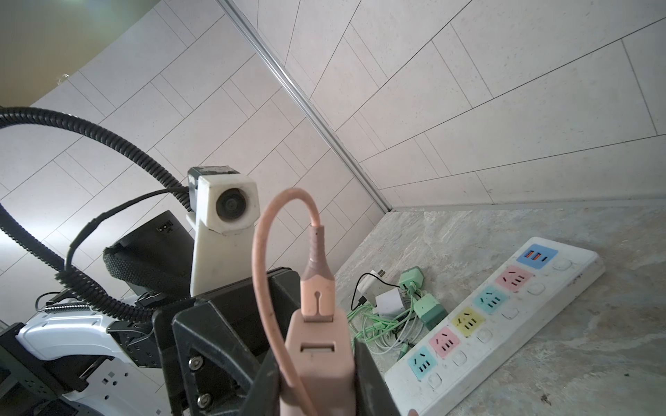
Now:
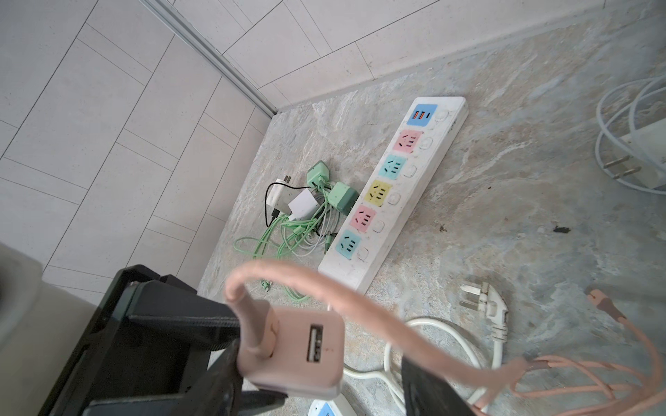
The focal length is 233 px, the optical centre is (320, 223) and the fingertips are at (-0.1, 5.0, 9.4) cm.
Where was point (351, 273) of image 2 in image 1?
[416, 397]
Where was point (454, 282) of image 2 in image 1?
out of view
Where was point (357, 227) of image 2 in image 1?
[436, 349]
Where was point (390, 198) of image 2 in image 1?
[479, 333]
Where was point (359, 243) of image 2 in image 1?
[433, 368]
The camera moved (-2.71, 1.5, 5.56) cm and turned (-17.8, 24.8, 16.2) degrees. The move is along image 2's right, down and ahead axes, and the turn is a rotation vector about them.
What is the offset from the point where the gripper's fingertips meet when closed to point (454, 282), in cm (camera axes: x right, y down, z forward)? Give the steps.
Match in image 1: out of view, so can't triangulate
Depth by eye ≈ 27.0 cm
Right of the camera ≈ 15.5 cm
Down from the camera ≈ 6.3 cm
From the fingertips = (right, down, depth) - fingertips = (15.5, 6.3, 27.0) - (-0.1, 5.0, 9.4) = (15.6, 1.3, 17.6) cm
Between the fingers? no
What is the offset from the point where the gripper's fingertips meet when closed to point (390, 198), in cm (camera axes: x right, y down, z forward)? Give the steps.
Match in image 1: (479, 333)
Lens distortion: small
With the camera's turn undone = (479, 333) rotated by (17.8, -24.8, -16.2) degrees = (364, 218)
Parallax in x = 364 - 390 = -26 px
Pixels from centre = 364 - 320 = 44 px
Depth = (focal length × move right - pixels from centre × move ahead) / parallax = (233 × (-2.71) - 44 × 5.56) / (-26) = (-631.43 - 244.64) / (-26) = -876.07 / (-26) = 33.7 cm
Right of the camera ≈ 10.0 cm
Down from the camera ≈ -3.3 cm
From the fingertips = (right, down, depth) - fingertips = (10.0, -3.3, 33.7) - (-0.1, 5.0, 9.4) = (10.1, -8.3, 24.3) cm
Between the fingers? no
